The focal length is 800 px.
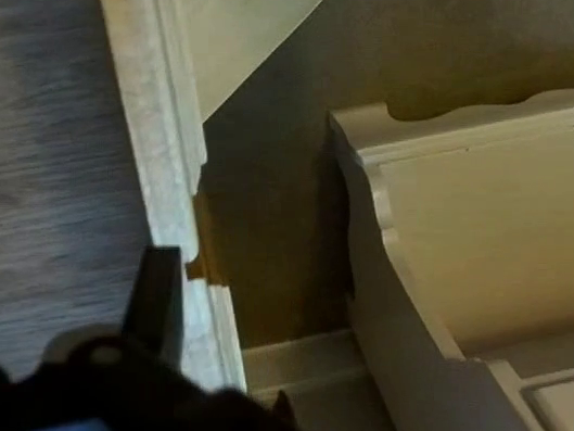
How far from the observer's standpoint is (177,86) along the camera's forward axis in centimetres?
20.5

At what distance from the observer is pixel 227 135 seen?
1.001m

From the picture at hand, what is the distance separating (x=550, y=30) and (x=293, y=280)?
1.574 feet

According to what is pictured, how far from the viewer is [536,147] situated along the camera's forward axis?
97.5 centimetres

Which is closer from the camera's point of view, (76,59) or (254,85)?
(76,59)

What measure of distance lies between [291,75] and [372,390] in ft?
1.501

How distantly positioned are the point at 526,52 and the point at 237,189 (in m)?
0.418

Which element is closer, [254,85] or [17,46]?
[17,46]

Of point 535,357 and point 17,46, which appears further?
point 535,357

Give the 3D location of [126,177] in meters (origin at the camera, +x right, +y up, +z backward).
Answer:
(-0.061, 0.014, -0.298)

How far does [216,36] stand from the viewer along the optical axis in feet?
1.598

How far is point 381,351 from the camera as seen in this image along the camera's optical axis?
1.055 metres

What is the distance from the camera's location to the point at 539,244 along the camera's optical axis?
1.052m

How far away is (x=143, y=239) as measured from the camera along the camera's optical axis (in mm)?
314

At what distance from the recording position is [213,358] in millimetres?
253

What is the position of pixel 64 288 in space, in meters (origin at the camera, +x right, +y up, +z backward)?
(-0.089, -0.029, -0.317)

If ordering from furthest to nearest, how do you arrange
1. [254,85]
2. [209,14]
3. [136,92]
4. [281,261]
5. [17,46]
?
1. [281,261]
2. [254,85]
3. [209,14]
4. [17,46]
5. [136,92]

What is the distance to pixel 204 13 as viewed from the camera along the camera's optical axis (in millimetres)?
480

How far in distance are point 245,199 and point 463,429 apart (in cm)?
41.0

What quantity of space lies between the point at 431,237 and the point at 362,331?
8.16 inches

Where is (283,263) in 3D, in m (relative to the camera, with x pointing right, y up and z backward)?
(-0.006, -0.066, -1.117)

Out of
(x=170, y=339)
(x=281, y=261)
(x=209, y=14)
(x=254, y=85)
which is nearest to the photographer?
(x=170, y=339)

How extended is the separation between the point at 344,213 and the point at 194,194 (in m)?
0.882
